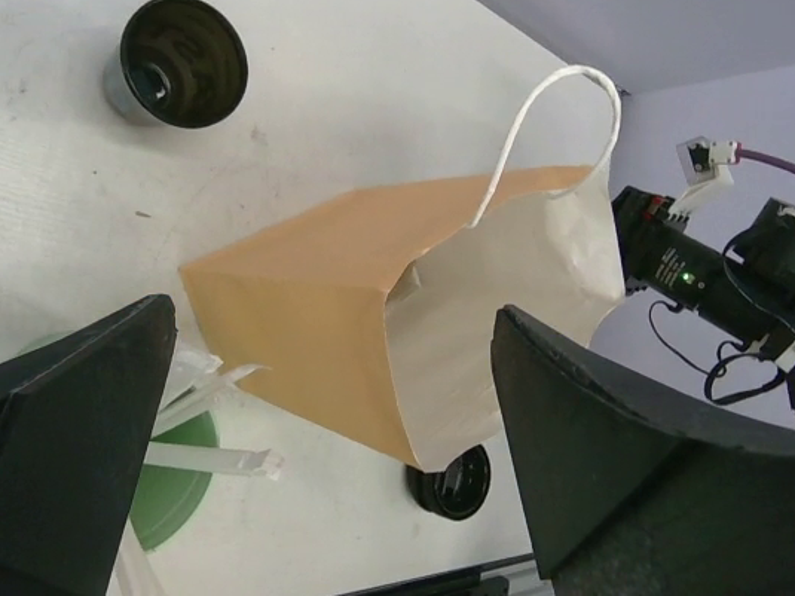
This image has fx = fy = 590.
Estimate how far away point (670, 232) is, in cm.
51.0
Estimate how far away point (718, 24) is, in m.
0.738
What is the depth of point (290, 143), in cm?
56.2
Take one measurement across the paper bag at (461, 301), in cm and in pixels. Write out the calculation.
Actual size ≈ 29.7 cm
Opposite edges: (253, 393), (615, 233)
Size in pixels = √((615 - 253)² + (393 - 233)²) = 396 px
